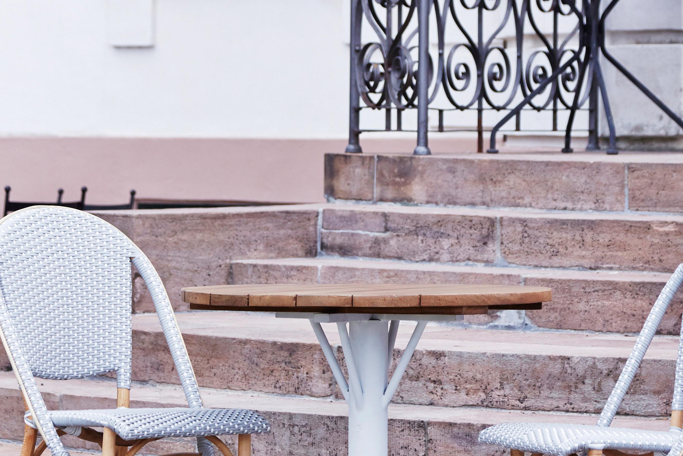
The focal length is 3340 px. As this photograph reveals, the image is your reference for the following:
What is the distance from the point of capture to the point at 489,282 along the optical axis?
11.4 m

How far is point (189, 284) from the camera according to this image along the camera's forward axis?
12792mm

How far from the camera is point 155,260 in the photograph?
41.6 ft

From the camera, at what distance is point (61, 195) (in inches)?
681

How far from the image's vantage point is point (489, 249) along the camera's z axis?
12251 millimetres

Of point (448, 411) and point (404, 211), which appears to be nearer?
point (448, 411)

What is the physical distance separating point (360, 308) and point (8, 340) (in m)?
1.14

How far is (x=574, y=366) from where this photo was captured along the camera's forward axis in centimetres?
1003

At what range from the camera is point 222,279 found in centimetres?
1286

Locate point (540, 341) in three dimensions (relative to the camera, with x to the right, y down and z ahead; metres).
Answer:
(0.65, 0.37, 10.86)

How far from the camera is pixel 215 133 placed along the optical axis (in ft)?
57.5

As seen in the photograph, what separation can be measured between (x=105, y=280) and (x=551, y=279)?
8.79ft

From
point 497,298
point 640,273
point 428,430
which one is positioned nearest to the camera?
point 497,298

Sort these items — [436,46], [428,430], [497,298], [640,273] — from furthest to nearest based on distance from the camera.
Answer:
[436,46]
[640,273]
[428,430]
[497,298]

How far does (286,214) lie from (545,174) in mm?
1180

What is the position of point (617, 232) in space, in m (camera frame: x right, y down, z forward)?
(0.97, 0.02, 11.68)

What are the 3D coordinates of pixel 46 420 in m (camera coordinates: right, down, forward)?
(-0.73, 0.48, 8.28)

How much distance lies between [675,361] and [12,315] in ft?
6.97

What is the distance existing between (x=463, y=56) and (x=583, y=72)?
1.96m

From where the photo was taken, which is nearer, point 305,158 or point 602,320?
point 602,320

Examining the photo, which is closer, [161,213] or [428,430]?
[428,430]

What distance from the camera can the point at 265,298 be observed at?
7873mm

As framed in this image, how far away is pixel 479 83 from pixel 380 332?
6.24m
